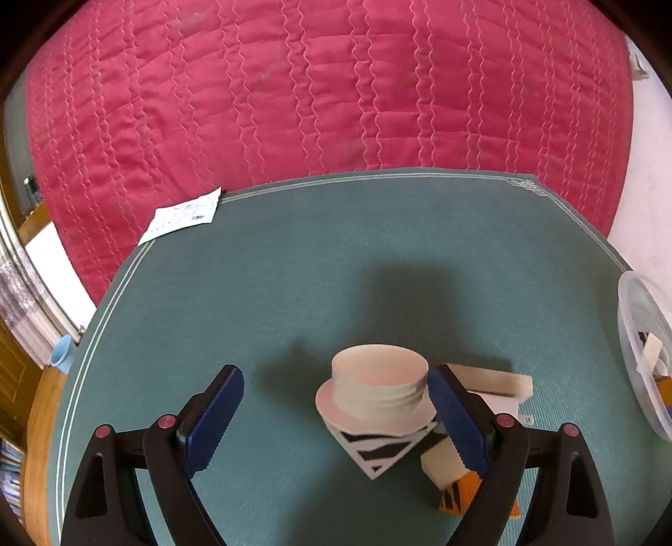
Prompt: How much depth separates the spot at (264, 498) from the spot at (167, 130)? Reply in plain English.
Response: Close to 20.6 centimeters.

Prompt: How much depth separates the spot at (261, 456) from the spot at (366, 303)? Reply in plain English.
Response: Close to 7.9 centimeters.

Prompt: How much depth separates the spot at (174, 341) from the spot at (369, 124)? Reply in plain English.
Response: Close to 16.6 centimeters.

Prompt: Estimate the distance from the camera to the spot at (479, 214). Reply in plain English.
Response: Roughly 29.1 centimeters from the viewpoint.

Prompt: What's the length of the vector from the spot at (369, 124) to the spot at (167, 130)? Reply in plain English.
Response: Just about 35.8 centimeters.

Prompt: Measure how far the spot at (174, 341) and the spot at (366, 303) are from each other. Reply in plain English.
Response: It comes to 17.2 centimeters.

